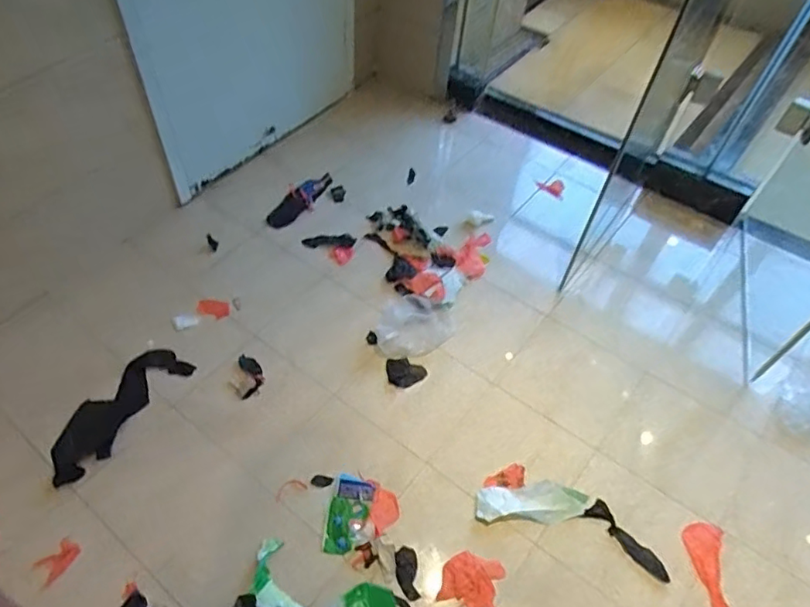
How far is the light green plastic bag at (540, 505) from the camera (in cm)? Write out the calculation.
Edges: (474, 502), (592, 502)
Physical span ≈ 27.9 cm
Span in pixels = 592 − 474 = 118 px
Focal length ≈ 560 px
Distance from the camera = focal length × physical span ÷ span in pixels = 560 × 27.9 ÷ 118 = 132.4 cm
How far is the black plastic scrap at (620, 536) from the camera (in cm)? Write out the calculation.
Edges: (586, 508), (670, 581)
Physical span ≈ 25.2 cm
Span in pixels = √((670 − 586)² + (581 − 508)²) = 111 px
Distance from the camera = focal length × physical span ÷ span in pixels = 560 × 25.2 ÷ 111 = 127.1 cm
